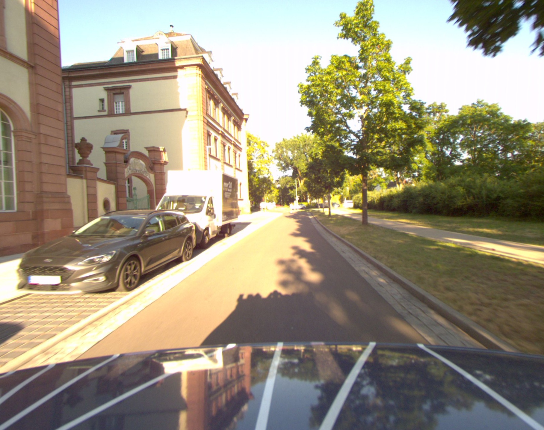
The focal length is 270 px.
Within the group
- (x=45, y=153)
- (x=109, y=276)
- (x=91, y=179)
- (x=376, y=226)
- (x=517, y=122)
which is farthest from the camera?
(x=517, y=122)

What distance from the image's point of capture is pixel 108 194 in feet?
50.4

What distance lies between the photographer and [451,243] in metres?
9.15

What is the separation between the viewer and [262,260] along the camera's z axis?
8020 mm

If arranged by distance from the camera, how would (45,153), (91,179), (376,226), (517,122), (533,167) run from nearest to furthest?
1. (45,153)
2. (91,179)
3. (376,226)
4. (533,167)
5. (517,122)

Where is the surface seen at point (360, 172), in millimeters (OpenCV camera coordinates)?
(4068, -1938, 12261)

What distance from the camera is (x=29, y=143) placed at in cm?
991

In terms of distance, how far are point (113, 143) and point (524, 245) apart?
20.2 m

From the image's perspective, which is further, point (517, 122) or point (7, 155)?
point (517, 122)

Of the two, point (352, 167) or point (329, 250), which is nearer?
point (329, 250)

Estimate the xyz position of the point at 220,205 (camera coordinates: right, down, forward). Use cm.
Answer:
(-214, -40, 1160)

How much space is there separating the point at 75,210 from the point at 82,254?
9200 mm

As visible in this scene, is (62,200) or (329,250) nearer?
(329,250)

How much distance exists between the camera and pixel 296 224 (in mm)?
22471

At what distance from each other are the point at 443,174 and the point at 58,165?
75392mm

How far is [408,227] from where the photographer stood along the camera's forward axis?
14963mm

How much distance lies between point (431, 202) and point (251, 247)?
14.0 meters

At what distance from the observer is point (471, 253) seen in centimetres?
732

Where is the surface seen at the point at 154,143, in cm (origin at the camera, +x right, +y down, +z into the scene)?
(-1130, -693, 2638)

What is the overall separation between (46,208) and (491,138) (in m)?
79.9

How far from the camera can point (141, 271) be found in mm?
5769

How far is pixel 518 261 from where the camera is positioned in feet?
20.3

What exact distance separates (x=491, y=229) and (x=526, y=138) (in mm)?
63188
